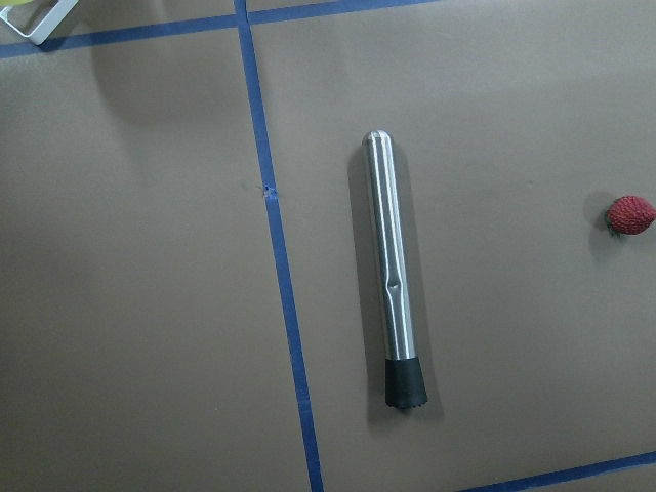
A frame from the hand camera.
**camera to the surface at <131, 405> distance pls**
around 36cm

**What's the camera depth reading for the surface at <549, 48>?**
around 38cm

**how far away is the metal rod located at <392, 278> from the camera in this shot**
around 35cm

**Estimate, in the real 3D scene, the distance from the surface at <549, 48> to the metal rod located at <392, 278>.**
around 23cm

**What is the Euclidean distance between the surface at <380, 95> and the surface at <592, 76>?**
around 18cm

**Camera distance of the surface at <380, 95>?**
around 37cm

